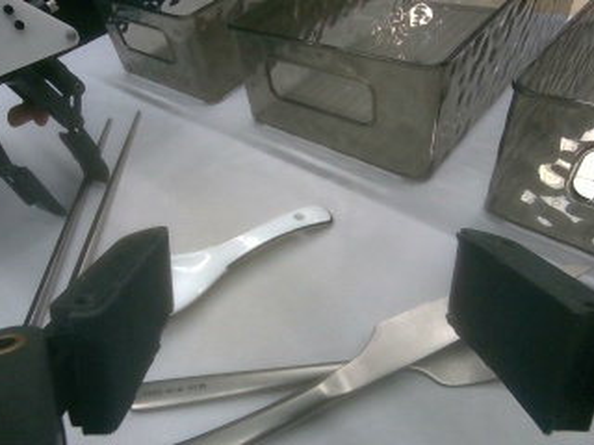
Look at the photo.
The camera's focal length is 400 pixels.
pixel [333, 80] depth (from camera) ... 9.4 inches.
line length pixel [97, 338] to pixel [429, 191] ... 8.6 inches.
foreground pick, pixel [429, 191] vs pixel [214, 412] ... Pixel [214, 412].
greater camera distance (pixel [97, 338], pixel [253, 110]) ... Pixel [253, 110].
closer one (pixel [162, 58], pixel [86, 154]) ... Pixel [86, 154].
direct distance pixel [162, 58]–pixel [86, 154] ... 5.1 inches.
